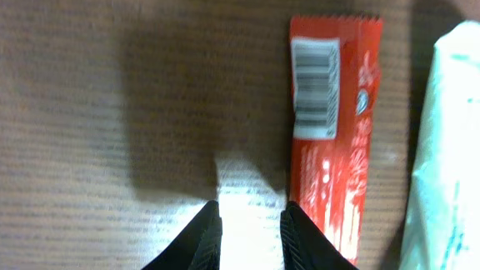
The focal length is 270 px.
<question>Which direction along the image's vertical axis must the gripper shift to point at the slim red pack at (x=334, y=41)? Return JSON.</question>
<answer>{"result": "up"}</answer>
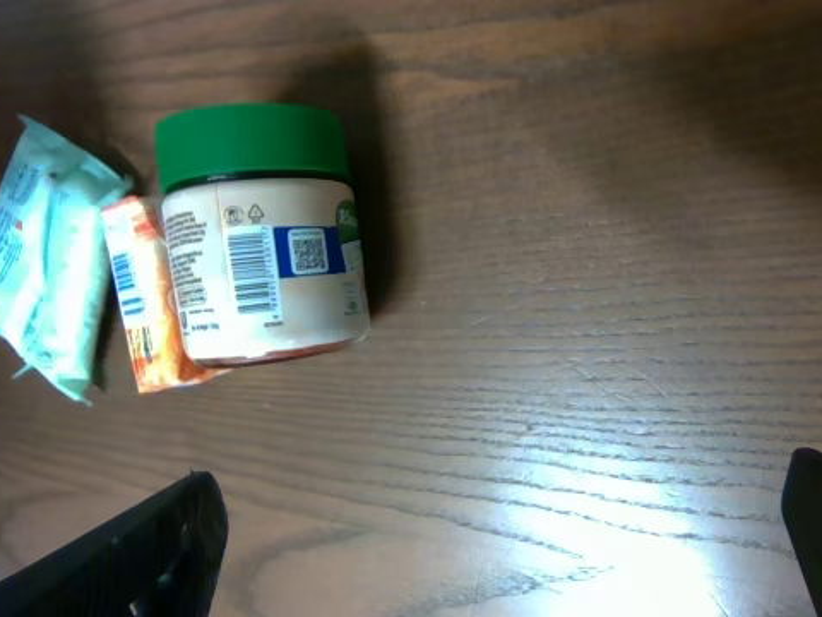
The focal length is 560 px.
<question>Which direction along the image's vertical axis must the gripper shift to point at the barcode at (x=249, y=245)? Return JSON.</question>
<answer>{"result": "up"}</answer>
